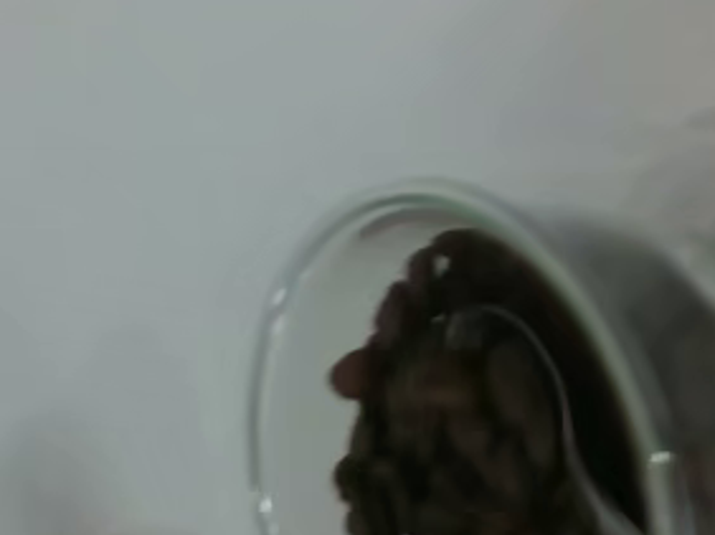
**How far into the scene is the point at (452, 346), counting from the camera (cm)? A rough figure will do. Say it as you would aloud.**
Twenty-three centimetres.

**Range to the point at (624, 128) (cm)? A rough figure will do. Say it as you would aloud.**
Twenty-eight centimetres.

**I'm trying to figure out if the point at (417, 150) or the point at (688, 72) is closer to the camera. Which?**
The point at (688, 72).

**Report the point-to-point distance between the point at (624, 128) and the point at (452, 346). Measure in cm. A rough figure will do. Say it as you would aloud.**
Seven centimetres.

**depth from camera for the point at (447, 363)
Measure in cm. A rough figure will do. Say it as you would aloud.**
Twenty-three centimetres.

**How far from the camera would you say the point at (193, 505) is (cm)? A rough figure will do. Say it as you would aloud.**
Forty-one centimetres.

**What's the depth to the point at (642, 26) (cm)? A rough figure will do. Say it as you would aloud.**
Twenty-eight centimetres.

